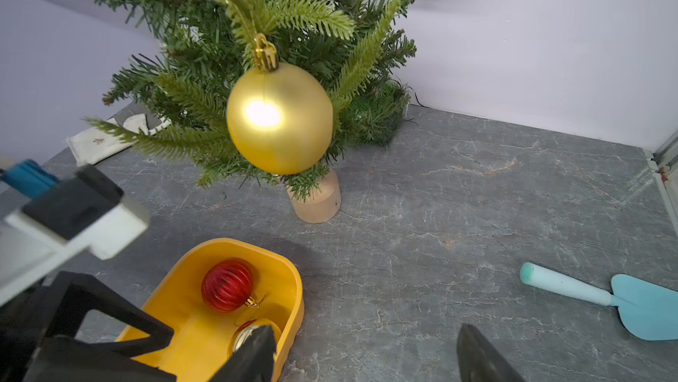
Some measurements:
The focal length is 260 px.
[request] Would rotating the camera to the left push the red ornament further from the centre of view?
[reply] no
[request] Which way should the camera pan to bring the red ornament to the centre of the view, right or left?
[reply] left
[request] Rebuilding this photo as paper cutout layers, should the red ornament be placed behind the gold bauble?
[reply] yes
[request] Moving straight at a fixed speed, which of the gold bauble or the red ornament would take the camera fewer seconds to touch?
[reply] the gold bauble
